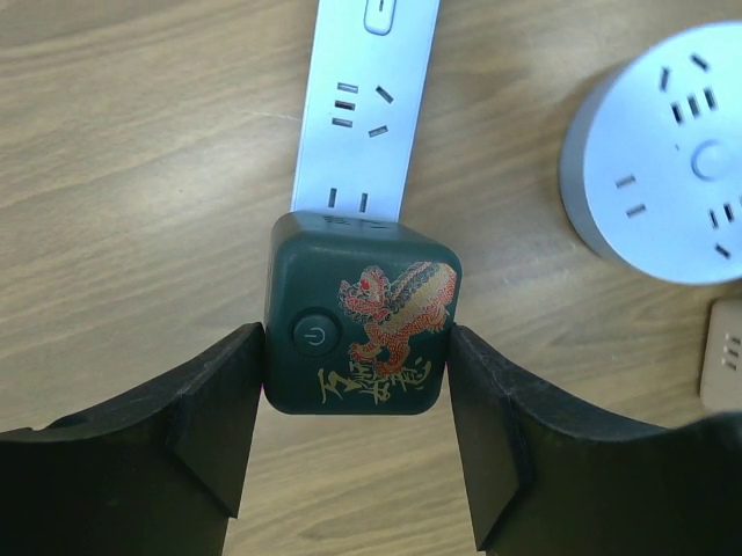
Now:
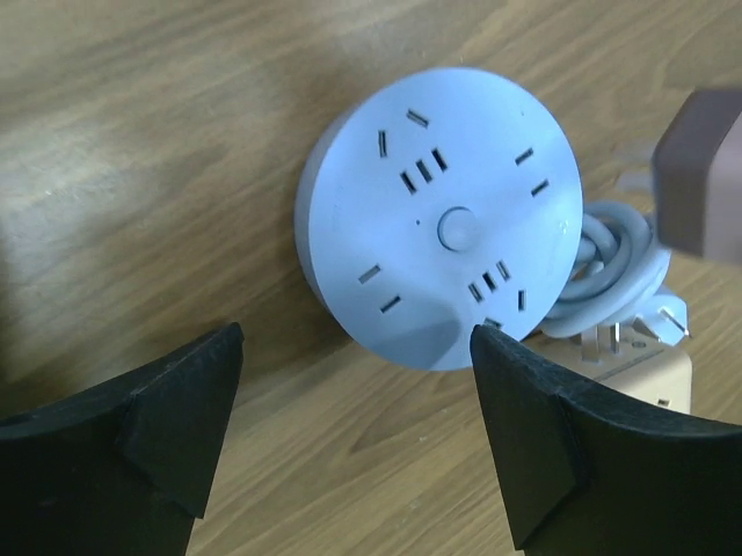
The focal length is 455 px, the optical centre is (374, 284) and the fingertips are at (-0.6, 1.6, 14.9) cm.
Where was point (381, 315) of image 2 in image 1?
[627, 218]
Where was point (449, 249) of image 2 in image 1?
[699, 176]
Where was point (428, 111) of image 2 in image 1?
[708, 58]
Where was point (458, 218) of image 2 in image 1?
[713, 151]
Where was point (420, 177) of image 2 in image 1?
[688, 111]
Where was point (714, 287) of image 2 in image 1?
out of view
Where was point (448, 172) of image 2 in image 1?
[715, 111]
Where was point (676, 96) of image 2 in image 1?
out of view
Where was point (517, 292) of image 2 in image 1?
out of view
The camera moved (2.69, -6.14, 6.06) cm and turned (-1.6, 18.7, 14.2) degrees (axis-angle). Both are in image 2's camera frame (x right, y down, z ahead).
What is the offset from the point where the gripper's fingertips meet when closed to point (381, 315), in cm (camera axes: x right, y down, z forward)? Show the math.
Match in image 1: (627, 218)
Lens distortion: small
Without the rotation = (627, 218) rotated by (1.6, -18.7, -14.2) degrees = (437, 176)
Disparity in y = 176 - 315 = -139 px
Pixels from centre = 176 - 284 = -108 px
Depth = (focal length * move down - pixels from centre * move ahead) / disparity = (455 * (-6.14) - (-108) * 6.06) / (-139) = (-2793.7 - (-654.48)) / (-139) = -2139.22 / (-139) = 15.4 cm
Right of the camera = (x - centre x) * depth / focal length = (381 - 374) * 15.4 / 455 = 0.2 cm
Down from the camera = (y - centre y) * depth / focal length = (315 - 284) * 15.4 / 455 = 1.0 cm
From the fingertips = (right, down, depth) - fingertips = (0.2, 1.0, 15.4) - (-0.6, 1.6, 14.9) = (0.8, -0.6, 0.5) cm
Would closing now pinch that exact spot? maybe
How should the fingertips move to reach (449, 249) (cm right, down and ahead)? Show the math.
Match in image 1: (699, 176)
Lens distortion: small
Without the rotation = (699, 176) rotated by (1.6, -18.7, -14.2) degrees = (484, 129)
Disparity in y = 129 - 249 = -120 px
Pixels from centre = 129 - 284 = -155 px
Depth = (focal length * move down - pixels from centre * move ahead) / disparity = (455 * (-6.14) - (-155) * 6.06) / (-120) = (-2793.7 - (-939.3)) / (-120) = -1854.4 / (-120) = 15.5 cm
Right of the camera = (x - centre x) * depth / focal length = (449 - 374) * 15.5 / 455 = 2.6 cm
Down from the camera = (y - centre y) * depth / focal length = (249 - 284) * 15.5 / 455 = -1.2 cm
From the fingertips = (right, down, depth) - fingertips = (2.6, -1.2, 15.5) - (-0.6, 1.6, 14.9) = (3.2, -2.8, 0.6) cm
Would closing now pinch that exact spot? no
